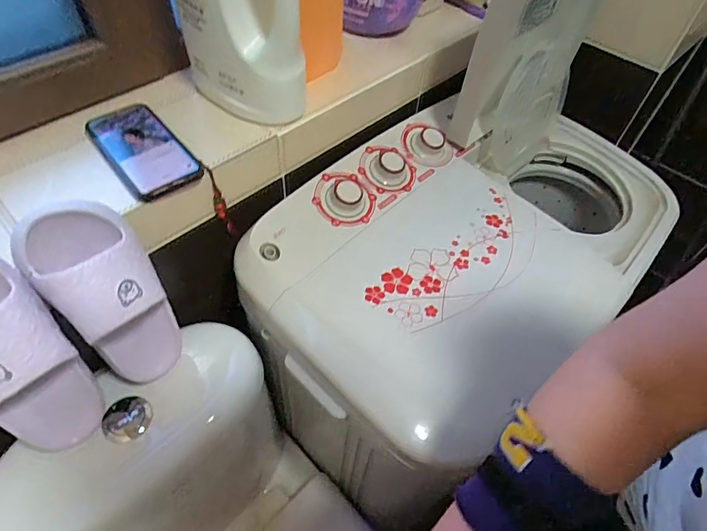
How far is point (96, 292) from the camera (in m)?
0.450
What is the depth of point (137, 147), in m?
0.531
